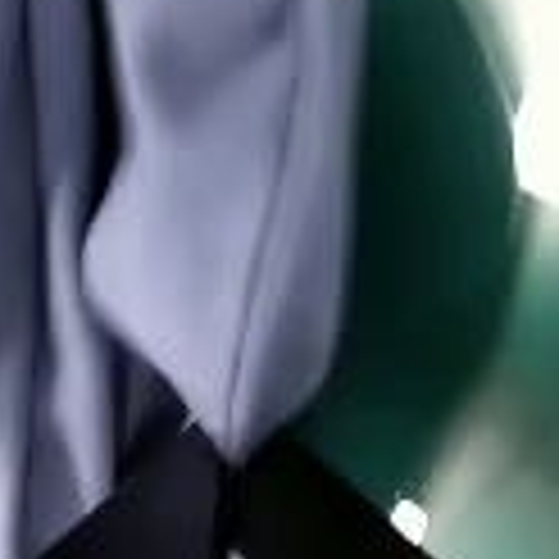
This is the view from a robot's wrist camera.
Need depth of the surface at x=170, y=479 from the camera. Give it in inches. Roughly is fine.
around 5 in
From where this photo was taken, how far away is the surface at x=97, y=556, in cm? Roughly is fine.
around 11 cm
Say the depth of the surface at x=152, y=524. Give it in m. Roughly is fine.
around 0.12 m
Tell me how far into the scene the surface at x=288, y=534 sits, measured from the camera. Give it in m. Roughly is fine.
around 0.12 m
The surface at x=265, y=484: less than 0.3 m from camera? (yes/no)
yes
